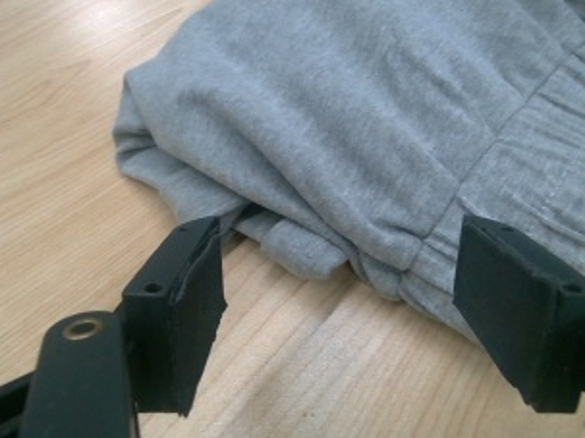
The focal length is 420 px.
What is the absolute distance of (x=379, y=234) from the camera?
134mm

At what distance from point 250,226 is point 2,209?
4.67 inches

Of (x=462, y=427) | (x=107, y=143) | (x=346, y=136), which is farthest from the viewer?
(x=107, y=143)

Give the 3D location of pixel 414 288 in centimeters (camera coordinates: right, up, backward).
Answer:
(3.9, -2.2, -13.3)

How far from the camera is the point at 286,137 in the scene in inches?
5.84

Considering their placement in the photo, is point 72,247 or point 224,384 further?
point 72,247

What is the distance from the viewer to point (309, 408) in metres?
0.131

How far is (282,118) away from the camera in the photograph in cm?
15.5

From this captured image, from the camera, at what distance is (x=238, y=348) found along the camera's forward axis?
144 millimetres

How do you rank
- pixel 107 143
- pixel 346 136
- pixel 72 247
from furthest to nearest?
pixel 107 143
pixel 72 247
pixel 346 136

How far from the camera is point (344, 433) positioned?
0.126 meters

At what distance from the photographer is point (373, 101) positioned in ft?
0.485

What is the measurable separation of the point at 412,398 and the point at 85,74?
0.789 feet

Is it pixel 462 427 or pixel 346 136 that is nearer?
pixel 462 427

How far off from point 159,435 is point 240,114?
0.110 m

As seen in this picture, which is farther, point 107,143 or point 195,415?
point 107,143

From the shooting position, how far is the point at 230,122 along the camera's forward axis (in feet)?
0.510

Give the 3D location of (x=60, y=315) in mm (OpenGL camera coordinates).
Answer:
(-86, -36, -156)

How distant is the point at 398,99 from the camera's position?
0.150 m

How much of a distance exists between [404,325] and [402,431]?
0.111 ft

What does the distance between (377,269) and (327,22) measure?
10.8 cm

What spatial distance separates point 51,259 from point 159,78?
0.282ft

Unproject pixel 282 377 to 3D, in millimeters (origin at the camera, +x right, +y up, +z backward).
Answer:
(-3, -52, -137)
